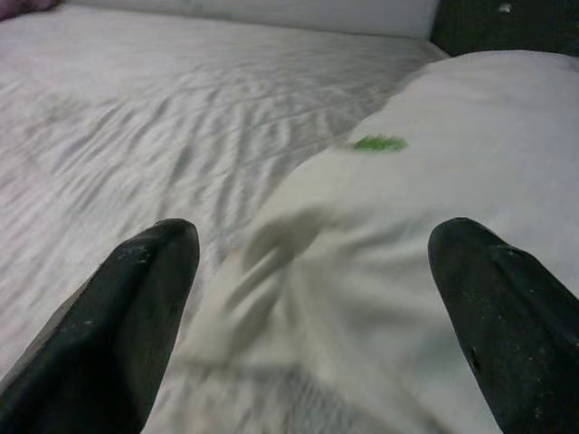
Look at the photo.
Point (x=397, y=137) is at a depth of 27 cm.
In this image, point (x=232, y=363) is behind point (x=147, y=397) by roughly 19 cm.
From where the picture was taken, point (x=500, y=136) is about 25 cm away.
When point (x=173, y=307) and point (x=347, y=343) are compared by camera distance, the farther is point (x=347, y=343).
From the lens, point (x=560, y=237) is about 20 cm away.
Going straight from point (x=173, y=307) to point (x=232, y=363) covers 19 cm.
